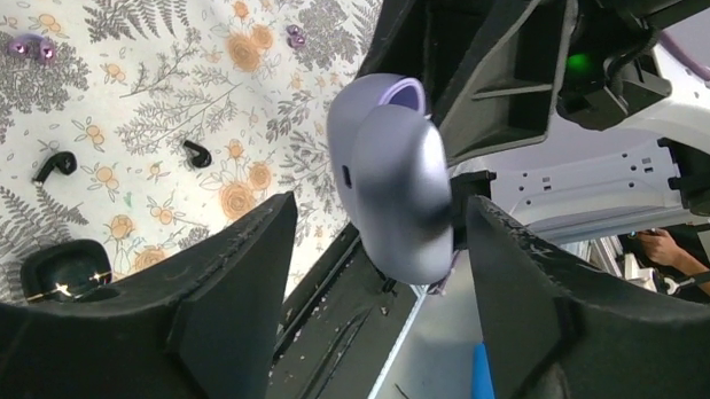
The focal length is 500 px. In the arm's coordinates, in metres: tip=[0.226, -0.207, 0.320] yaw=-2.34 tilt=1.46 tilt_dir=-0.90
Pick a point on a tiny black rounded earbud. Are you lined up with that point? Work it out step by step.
Tiny black rounded earbud: at (60, 162)
Going straight down, the gripper lands at: (378, 203)
Gap right in the picture ≈ -0.012 m
Gap up in the picture ≈ 0.108 m
Picture right, in the arm's axes = (cos(yaw), sin(yaw)) = (cos(-2.34), sin(-2.34)) = (-0.696, -0.718)
Picture up, in the arm's axes = (-sin(yaw), cos(yaw)) = (0.718, -0.696)
Move = gap right × picture right + gap up × picture up = -0.012 × (-0.696, -0.718) + 0.108 × (0.718, -0.696) = (0.086, -0.067) m
Target = tip + move = (0.226, -0.207) + (0.086, -0.067) = (0.312, -0.274) m
Distance to move = √(0.086² + (-0.067)²) = 0.109 m
Lined up (within 0.02 m)? 0.109 ≥ 0.02, so no
